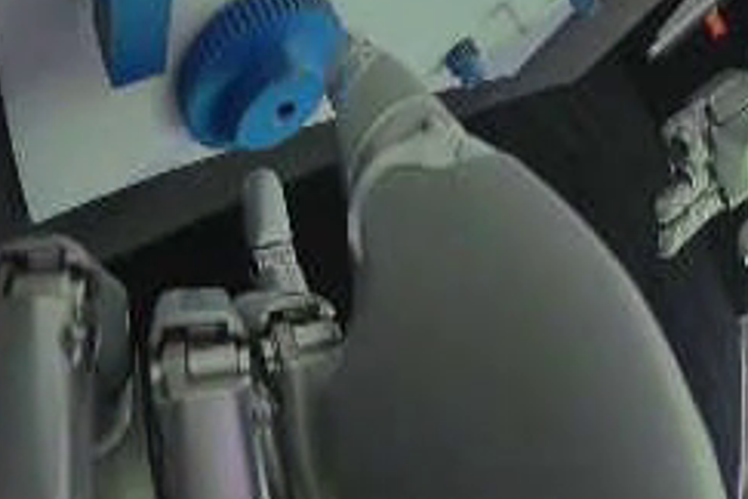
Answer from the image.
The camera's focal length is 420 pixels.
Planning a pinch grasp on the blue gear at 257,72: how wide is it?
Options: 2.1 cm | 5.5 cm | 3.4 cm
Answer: 5.5 cm
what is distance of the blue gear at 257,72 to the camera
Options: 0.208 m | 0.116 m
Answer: 0.116 m
